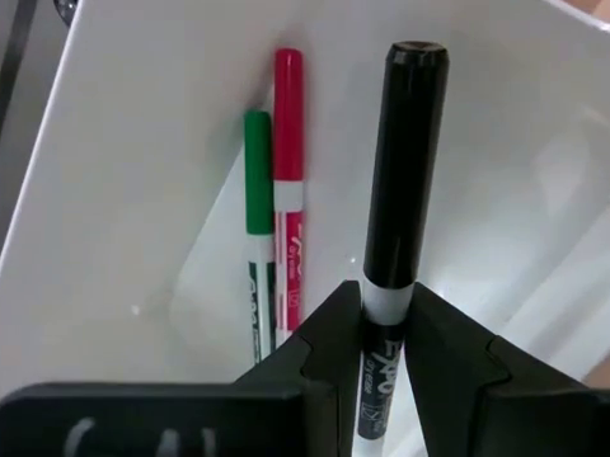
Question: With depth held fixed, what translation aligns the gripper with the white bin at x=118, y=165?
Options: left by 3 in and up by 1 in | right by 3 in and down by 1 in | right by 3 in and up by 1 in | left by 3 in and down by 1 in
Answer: left by 3 in and up by 1 in

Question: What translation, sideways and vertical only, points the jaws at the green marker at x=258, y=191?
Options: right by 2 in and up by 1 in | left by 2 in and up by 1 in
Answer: left by 2 in and up by 1 in

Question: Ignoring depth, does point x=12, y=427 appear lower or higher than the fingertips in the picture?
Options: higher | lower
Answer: lower

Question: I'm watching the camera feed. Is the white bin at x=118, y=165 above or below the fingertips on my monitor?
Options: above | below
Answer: above

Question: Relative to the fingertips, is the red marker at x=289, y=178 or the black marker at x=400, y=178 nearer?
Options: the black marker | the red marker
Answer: the black marker

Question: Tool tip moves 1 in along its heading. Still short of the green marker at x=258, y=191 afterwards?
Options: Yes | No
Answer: Yes

